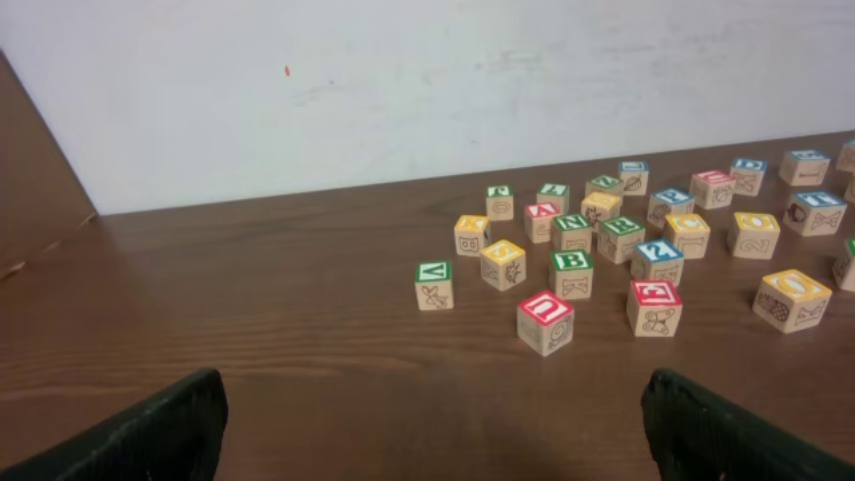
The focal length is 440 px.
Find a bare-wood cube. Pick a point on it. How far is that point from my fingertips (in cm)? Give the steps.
Where the fingertips would meet: at (426, 394), depth ≈ 9.5 cm
Bare-wood cube: at (815, 211), depth ≈ 38.5 cm
Forward = object depth - fingertip depth = 38.5 - 9.5 = 29.0 cm
Right of the fingertips ≈ 34.6 cm
Down from the fingertips ≈ -6.0 cm
Total distance = √(forward² + right² + down²) = √(29.0² + 34.6² + (-6.0)²) = 45.5 cm
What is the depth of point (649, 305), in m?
0.30
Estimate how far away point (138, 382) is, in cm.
34.3
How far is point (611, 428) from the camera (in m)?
0.26
